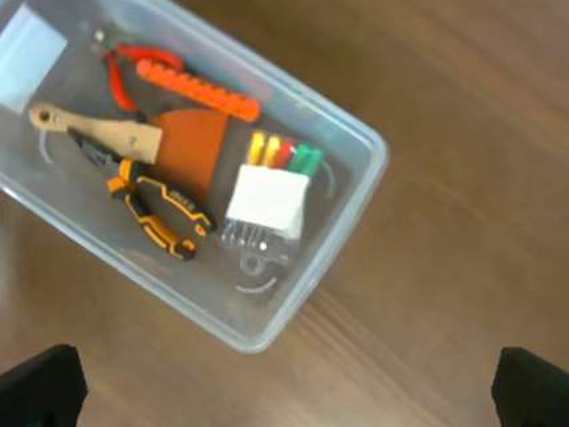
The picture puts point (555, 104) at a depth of 41.1 cm.
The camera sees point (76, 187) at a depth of 42.0 cm.
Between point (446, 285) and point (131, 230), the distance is 30.2 cm.
